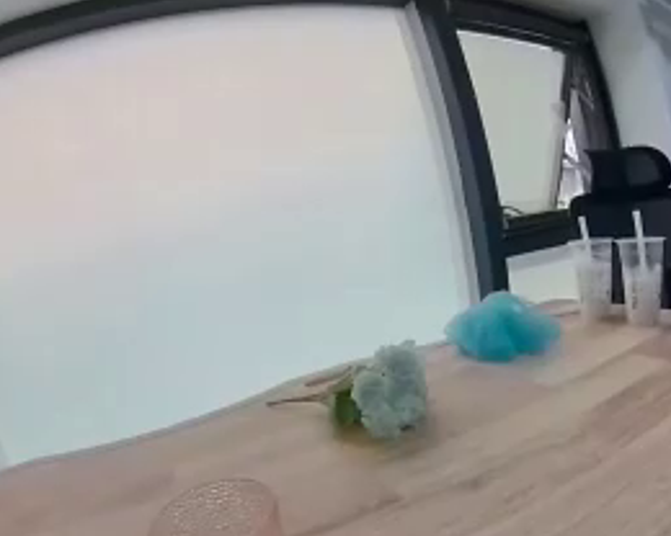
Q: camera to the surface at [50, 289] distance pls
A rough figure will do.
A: 80 cm
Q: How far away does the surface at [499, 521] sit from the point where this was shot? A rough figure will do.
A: 26 cm
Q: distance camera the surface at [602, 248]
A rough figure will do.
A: 75 cm
